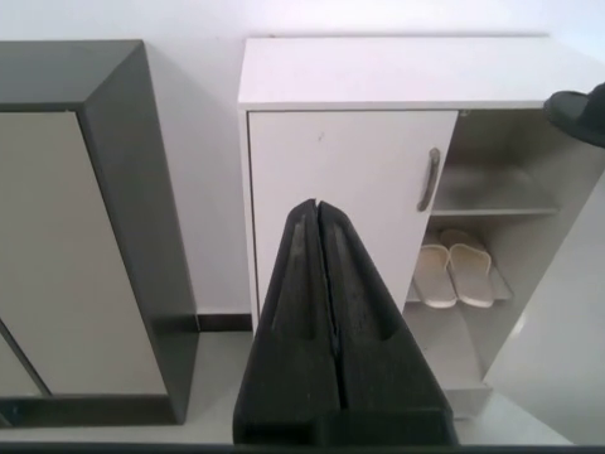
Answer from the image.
Find which of the spot at (139, 281) and the spot at (521, 312) lies farther from the camera. Reply in plain English. It would be the spot at (521, 312).
Distance of the spot at (593, 162) from the lens in centimetres? Reply in plain English. 57.9cm from the camera.
Estimate the depth separation of the spot at (33, 413) relative to the spot at (53, 261). In centimetres, please. Reply in plain English. The gap is 29.8cm.
Depth of the spot at (143, 266) from the viewer in centimetres? Reply in plain English. It's roughly 65.5cm from the lens.
How far off is the spot at (4, 151) from whoever took this picture in centimetres? Reply in plain English. It's about 47.7cm away.
Could you work out the distance between the spot at (593, 162) and the spot at (4, 151) in centimetres? Reply in plain English. It comes to 74.2cm.
So how far is the spot at (521, 312) from the spot at (139, 281) in centimetres? Reply in plain English. ~63.9cm
